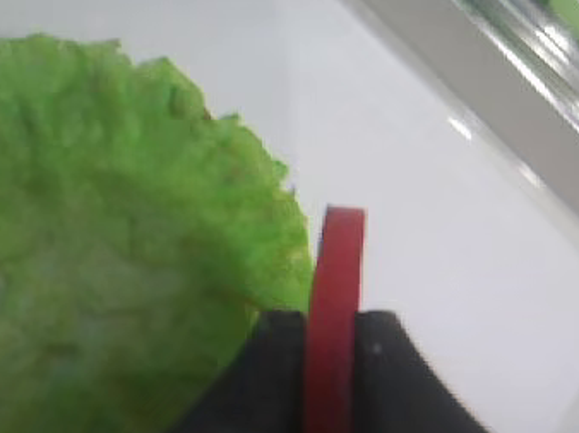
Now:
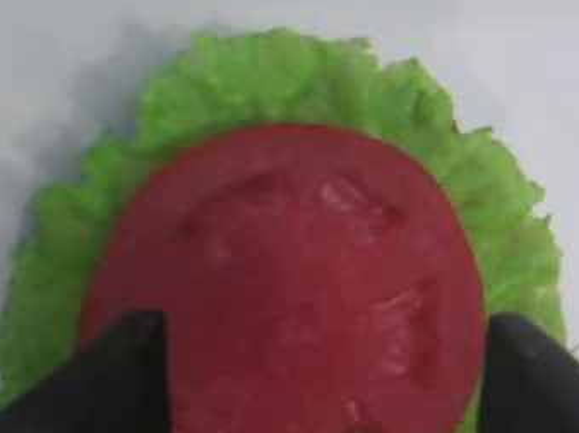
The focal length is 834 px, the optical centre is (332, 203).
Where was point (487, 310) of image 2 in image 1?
[248, 274]
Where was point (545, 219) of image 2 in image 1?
[292, 192]
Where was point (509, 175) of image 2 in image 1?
[257, 156]
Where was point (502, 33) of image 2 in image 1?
[255, 38]
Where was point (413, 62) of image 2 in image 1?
[164, 61]
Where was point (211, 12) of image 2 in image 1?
out of view
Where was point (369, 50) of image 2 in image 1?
[121, 50]
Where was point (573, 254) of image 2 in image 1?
hidden
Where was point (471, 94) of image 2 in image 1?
[232, 91]
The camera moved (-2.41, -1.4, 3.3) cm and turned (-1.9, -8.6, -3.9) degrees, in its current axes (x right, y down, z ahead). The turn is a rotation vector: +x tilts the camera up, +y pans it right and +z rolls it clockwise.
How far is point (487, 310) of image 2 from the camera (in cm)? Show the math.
Same point in image 1: (248, 274)
Lens distortion: small
Without the rotation = (248, 274) rotated by (1.9, 8.6, 3.9) degrees = (370, 244)
Disparity in x = 370 - 487 = -117 px
Pixels from centre = 370 - 332 = 38 px
Depth = (focal length * move right - pixels from centre * move ahead) / disparity = (834 * (-2.41) - 38 * 3.3) / (-117) = (-2009.94 - 125.4) / (-117) = -2135.34 / (-117) = 18.3 cm
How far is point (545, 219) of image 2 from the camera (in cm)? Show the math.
Same point in image 1: (292, 192)
Lens distortion: small
Without the rotation = (292, 192) rotated by (1.9, 8.6, 3.9) degrees = (419, 166)
Disparity in x = 419 - 545 = -126 px
Pixels from centre = 419 - 332 = 87 px
Depth = (focal length * move right - pixels from centre * move ahead) / disparity = (834 * (-2.41) - 87 * 3.3) / (-126) = (-2009.94 - 287.1) / (-126) = -2297.04 / (-126) = 18.2 cm
